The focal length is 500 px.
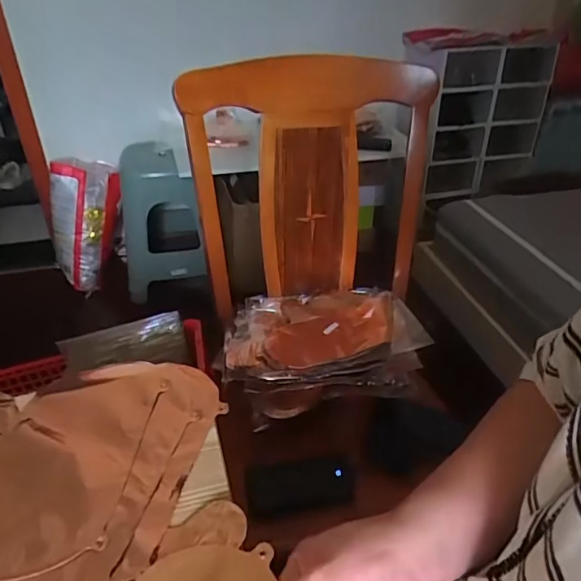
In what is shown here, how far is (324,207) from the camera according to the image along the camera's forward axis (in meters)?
0.994

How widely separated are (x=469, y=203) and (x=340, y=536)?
1540mm

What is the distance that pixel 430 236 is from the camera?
2356 millimetres

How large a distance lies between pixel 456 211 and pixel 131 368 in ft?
4.449

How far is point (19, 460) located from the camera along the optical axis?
41.9 cm

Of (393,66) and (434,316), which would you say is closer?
(393,66)

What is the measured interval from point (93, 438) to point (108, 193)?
1720 mm

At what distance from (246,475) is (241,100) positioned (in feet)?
2.079

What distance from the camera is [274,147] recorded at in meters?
0.917

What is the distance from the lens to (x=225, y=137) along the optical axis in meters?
2.018

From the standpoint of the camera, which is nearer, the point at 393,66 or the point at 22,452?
the point at 22,452

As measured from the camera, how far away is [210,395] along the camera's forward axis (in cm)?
47.8

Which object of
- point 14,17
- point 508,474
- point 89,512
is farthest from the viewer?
point 14,17

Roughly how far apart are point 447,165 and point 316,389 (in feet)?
6.412

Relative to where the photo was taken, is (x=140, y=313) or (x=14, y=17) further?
(x=14, y=17)

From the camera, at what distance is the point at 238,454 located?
83.8 cm

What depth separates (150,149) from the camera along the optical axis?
6.367ft

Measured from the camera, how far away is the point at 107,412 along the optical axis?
46.6 centimetres

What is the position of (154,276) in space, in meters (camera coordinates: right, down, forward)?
(-0.536, -0.056, 1.960)

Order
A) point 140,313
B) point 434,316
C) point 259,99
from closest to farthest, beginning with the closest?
point 259,99, point 434,316, point 140,313

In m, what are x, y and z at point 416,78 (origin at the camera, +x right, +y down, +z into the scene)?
(0.264, -0.446, 1.048)

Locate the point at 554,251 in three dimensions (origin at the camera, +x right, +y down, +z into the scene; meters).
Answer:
(0.887, -0.133, 1.675)

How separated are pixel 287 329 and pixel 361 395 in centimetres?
18.8
